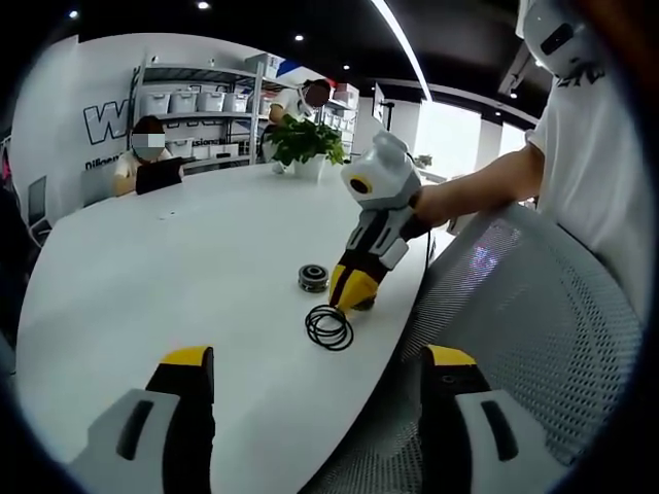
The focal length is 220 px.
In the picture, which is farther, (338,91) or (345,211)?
(338,91)

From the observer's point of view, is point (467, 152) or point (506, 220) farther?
point (467, 152)

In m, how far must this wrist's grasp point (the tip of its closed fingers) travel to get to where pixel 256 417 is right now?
0.098

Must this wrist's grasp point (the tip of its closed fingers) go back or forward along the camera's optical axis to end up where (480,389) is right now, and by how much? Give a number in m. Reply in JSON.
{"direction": "back", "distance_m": 0.057}

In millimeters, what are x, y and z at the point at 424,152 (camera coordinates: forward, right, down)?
(4789, 2573, -2509)

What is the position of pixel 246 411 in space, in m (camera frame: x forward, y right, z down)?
(0.134, -0.065, 0.133)

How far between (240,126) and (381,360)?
130.35 inches

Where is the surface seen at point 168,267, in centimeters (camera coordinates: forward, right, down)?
(28.4, -25.3, 2.8)

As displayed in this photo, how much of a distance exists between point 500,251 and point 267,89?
359.8cm

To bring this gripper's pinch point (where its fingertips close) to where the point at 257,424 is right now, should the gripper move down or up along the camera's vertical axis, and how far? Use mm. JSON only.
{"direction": "down", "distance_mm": 81}

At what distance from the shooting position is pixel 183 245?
0.346 meters

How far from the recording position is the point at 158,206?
0.524 m

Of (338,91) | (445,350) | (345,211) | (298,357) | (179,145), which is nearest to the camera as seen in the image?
(445,350)

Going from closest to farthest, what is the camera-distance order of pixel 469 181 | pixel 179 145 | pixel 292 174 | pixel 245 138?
pixel 469 181 → pixel 292 174 → pixel 179 145 → pixel 245 138

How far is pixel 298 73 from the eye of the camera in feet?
10.089

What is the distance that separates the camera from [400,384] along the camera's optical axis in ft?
0.585

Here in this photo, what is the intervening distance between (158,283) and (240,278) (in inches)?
5.21

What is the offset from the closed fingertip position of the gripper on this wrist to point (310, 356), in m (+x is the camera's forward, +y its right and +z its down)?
(0.080, -0.018, 0.047)

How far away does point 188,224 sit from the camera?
42.5 cm

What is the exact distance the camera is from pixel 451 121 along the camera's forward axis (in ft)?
13.622

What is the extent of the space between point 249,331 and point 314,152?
2.728ft

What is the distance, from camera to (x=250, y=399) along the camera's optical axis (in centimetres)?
14.4

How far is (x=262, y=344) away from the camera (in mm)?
201

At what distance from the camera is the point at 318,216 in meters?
0.543

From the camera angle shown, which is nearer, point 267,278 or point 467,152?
point 267,278

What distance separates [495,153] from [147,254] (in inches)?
249.97

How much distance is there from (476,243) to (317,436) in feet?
1.077
